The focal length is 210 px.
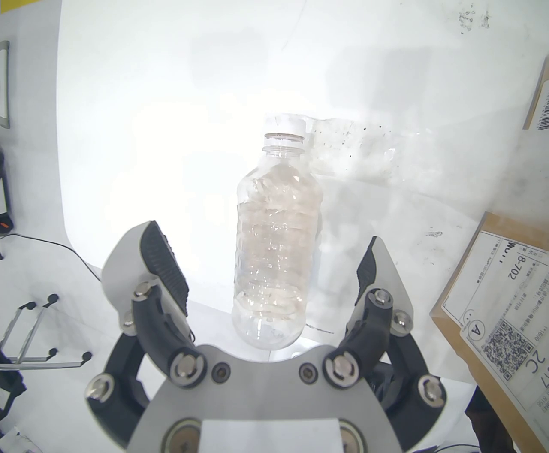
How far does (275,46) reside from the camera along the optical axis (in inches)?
6.38

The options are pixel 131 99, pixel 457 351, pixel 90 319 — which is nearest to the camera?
pixel 457 351

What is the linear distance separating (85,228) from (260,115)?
0.271m

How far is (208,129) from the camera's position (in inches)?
7.58

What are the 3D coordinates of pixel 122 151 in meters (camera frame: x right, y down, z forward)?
(-0.160, -0.086, 0.220)

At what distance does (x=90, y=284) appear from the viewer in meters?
1.199

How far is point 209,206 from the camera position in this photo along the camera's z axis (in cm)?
21.3

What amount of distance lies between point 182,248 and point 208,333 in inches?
40.01

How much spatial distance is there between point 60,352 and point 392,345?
2402 millimetres

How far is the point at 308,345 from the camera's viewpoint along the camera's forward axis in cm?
23.5

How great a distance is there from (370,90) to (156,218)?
0.793ft

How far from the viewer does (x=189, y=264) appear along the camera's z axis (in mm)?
239

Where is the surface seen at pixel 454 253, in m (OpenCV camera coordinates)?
(0.166, 0.022, 0.173)

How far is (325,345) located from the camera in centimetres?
6.4

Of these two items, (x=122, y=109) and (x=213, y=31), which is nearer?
(x=213, y=31)

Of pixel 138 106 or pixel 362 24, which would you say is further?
pixel 138 106

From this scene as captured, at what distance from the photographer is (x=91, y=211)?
0.830 ft

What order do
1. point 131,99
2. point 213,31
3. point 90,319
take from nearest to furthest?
point 213,31 < point 131,99 < point 90,319

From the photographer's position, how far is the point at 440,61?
0.457ft

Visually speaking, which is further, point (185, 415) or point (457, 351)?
point (457, 351)

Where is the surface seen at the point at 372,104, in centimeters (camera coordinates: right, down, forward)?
(8.4, -9.9, 15.8)

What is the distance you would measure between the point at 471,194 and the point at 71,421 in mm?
3274

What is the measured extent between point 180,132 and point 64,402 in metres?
2.913
